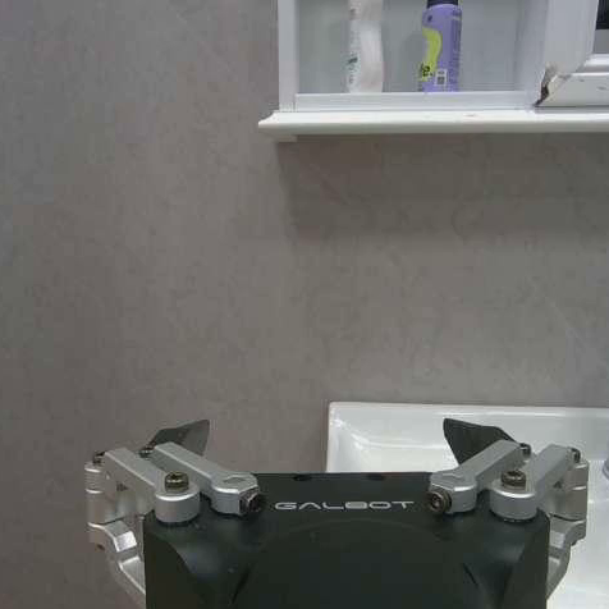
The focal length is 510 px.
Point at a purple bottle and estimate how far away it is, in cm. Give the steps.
Location: (448, 22)
Opposite edges: (425, 45), (459, 46)
Apparent span = sqrt((459 - 425)^2 + (46 - 45)^2) = 34 px
True span: about 3.8 cm
Depth = focal length * true span / apparent span = 510 * 3.8 / 34 = 57.0 cm
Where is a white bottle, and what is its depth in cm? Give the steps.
Location: (366, 63)
Opposite edges: (349, 46), (381, 46)
Apparent span = 381 - 349 = 32 px
True span: about 3.5 cm
Depth = focal length * true span / apparent span = 510 * 3.5 / 32 = 55.8 cm
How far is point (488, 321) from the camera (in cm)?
69.9
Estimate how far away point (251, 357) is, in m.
0.742
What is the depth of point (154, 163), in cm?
68.6
